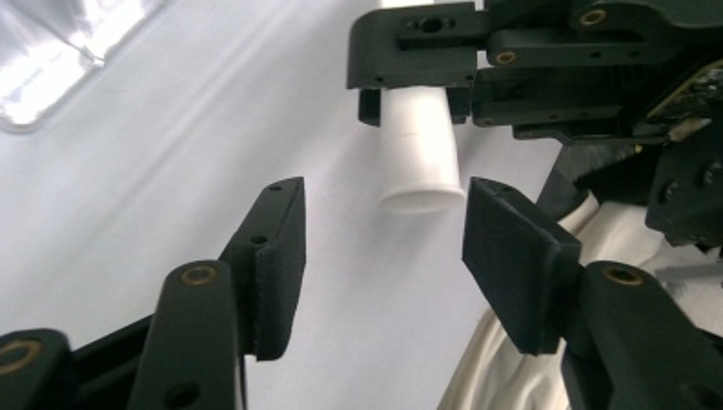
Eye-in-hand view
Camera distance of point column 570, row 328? 75 millimeters
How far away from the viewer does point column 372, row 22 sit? 116 millimeters
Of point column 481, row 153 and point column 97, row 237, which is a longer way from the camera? Point column 481, row 153
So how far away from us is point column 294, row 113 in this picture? 196 millimeters
